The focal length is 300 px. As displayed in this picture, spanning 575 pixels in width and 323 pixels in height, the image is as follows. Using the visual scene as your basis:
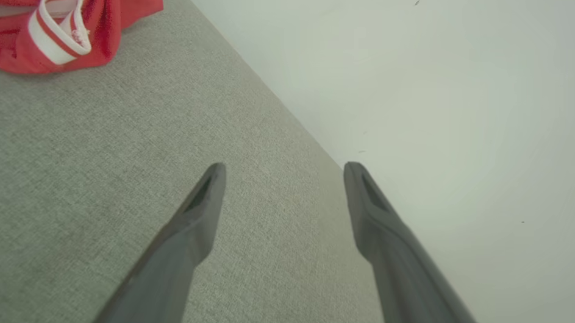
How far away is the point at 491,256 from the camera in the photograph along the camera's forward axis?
0.767 meters

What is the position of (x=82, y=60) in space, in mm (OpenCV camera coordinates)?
(-141, -70, 195)

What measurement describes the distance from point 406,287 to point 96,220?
0.545ft

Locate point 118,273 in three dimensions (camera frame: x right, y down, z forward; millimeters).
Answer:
(-94, 62, 158)

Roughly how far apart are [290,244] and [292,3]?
457 millimetres

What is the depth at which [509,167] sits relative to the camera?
2.114 feet

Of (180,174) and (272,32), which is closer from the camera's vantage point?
(180,174)

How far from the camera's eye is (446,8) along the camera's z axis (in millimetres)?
517

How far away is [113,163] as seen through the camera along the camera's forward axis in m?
0.186

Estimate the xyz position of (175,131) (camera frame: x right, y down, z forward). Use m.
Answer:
(-0.093, -0.025, 0.242)

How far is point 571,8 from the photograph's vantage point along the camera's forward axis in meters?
0.484

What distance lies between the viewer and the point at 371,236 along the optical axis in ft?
0.272

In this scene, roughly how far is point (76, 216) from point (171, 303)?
0.128m

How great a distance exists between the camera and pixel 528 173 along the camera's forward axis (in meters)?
0.644

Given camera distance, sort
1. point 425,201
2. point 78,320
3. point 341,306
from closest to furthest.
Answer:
point 78,320 < point 341,306 < point 425,201

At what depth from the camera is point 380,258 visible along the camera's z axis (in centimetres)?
7.8

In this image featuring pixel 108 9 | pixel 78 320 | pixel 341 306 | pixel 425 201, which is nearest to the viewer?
pixel 78 320

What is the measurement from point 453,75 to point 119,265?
624mm

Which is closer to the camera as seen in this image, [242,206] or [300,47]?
[242,206]

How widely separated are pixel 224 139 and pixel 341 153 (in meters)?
0.441

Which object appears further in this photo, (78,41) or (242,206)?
(242,206)

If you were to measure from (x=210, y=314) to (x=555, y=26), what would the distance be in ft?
2.271

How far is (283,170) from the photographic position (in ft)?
1.132
